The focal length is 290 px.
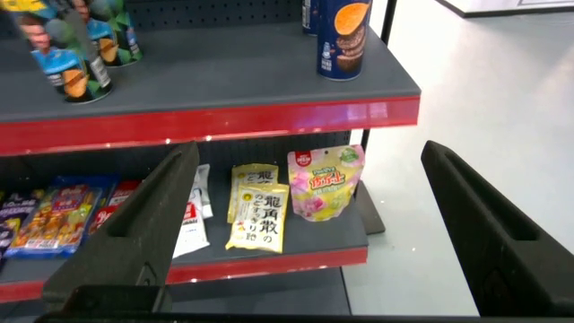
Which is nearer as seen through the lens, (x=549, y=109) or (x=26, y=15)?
(x=26, y=15)

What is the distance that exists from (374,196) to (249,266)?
960mm

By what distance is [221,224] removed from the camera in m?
0.741

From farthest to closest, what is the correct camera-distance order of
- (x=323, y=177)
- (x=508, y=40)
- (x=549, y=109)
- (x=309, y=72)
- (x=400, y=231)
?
(x=508, y=40) → (x=549, y=109) → (x=400, y=231) → (x=323, y=177) → (x=309, y=72)

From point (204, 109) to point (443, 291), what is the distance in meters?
1.219

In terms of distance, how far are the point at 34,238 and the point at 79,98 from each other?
503mm

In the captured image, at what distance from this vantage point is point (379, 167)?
1.611 meters

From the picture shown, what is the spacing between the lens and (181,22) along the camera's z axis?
57.7 cm

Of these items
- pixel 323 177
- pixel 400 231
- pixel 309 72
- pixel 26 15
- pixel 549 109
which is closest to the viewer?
pixel 26 15

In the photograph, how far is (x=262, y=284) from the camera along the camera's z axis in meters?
1.022

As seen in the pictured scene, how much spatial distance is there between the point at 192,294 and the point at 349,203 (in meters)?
0.635

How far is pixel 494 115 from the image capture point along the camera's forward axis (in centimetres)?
191.0

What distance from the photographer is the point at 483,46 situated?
2500mm

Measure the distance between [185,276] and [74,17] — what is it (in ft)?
1.825

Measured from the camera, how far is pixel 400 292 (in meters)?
1.154

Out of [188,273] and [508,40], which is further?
[508,40]

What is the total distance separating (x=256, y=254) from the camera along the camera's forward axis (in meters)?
0.680

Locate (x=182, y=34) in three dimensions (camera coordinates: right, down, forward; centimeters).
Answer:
(-19.8, -24.8, 56.4)

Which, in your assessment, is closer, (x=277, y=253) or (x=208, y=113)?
(x=208, y=113)

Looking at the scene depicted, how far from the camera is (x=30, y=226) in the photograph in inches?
27.47

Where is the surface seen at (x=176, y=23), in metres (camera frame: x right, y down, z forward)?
(-0.215, -0.275, 0.576)

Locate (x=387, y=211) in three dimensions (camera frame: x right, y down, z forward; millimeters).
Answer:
(496, 238, 1417)

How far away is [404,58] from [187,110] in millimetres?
2408
